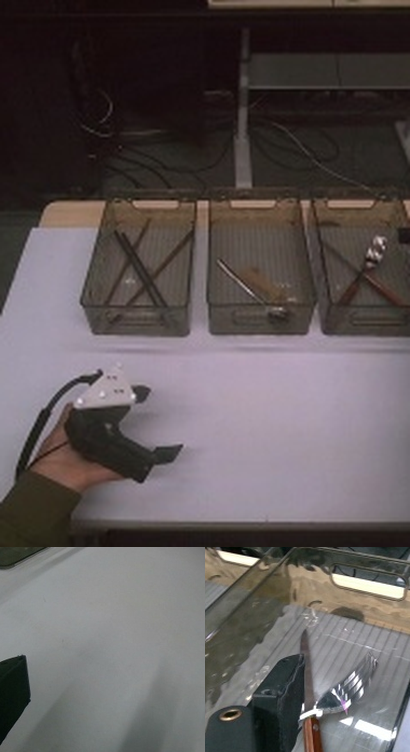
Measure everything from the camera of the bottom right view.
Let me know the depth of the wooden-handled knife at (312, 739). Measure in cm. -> approximately 18.8 cm
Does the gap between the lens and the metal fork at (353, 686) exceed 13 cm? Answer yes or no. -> yes
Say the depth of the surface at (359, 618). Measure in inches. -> approximately 10.5 in
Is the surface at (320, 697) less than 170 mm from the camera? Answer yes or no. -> no
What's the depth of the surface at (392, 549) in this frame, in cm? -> approximately 144.6 cm
